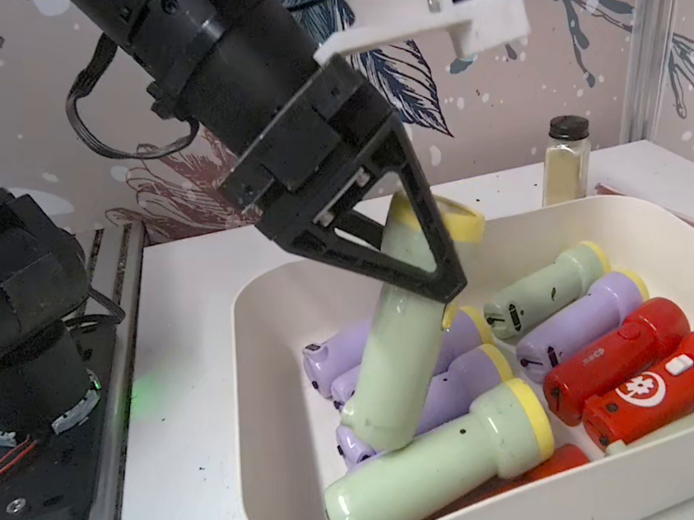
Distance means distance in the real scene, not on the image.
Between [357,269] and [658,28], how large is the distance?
0.739m

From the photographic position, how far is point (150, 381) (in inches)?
19.22

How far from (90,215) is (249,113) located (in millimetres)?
562

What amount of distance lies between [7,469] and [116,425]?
64 mm

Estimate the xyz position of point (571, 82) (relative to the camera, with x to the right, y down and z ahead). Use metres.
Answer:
(0.336, -0.247, 0.782)

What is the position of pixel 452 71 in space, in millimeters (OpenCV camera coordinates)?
(148, -237, 744)

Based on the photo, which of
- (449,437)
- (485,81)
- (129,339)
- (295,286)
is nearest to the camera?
(449,437)

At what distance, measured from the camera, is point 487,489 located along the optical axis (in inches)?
11.70

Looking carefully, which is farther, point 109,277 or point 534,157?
point 534,157

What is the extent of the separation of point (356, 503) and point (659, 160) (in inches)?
25.90

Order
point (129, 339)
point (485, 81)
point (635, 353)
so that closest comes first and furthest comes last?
point (635, 353) → point (129, 339) → point (485, 81)

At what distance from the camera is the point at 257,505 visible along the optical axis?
0.288 m

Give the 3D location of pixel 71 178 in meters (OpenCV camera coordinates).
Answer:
(-0.295, -0.084, 0.709)

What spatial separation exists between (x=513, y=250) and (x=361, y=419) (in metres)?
0.255

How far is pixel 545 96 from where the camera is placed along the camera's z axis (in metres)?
0.785

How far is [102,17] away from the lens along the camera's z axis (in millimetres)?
230

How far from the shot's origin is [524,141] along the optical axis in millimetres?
806

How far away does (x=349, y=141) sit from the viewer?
0.225 metres

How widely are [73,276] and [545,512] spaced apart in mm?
333

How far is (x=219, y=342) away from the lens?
1.693 feet

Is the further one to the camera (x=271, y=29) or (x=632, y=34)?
(x=632, y=34)

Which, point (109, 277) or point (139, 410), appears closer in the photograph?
point (139, 410)

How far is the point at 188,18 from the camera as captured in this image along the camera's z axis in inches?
8.75
